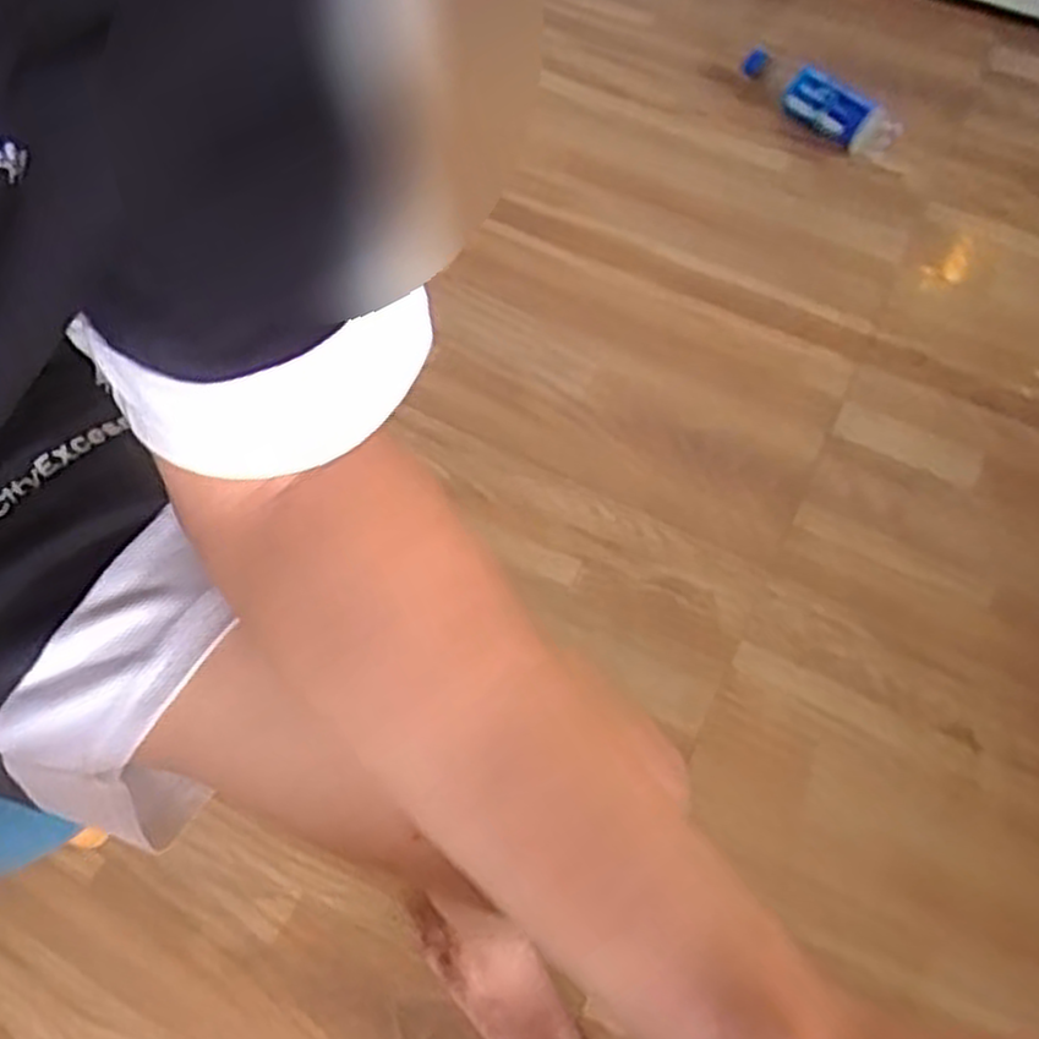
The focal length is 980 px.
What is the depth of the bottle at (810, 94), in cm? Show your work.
Edges: (743, 59), (892, 143)
Real span ~ 20.9 cm
Span in the image = sqrt((892 - 743)**2 + (143 - 59)**2) = 171 px
Depth = focal length * real span / span in the image = 980 * 20.9 / 171 = 119.8 cm
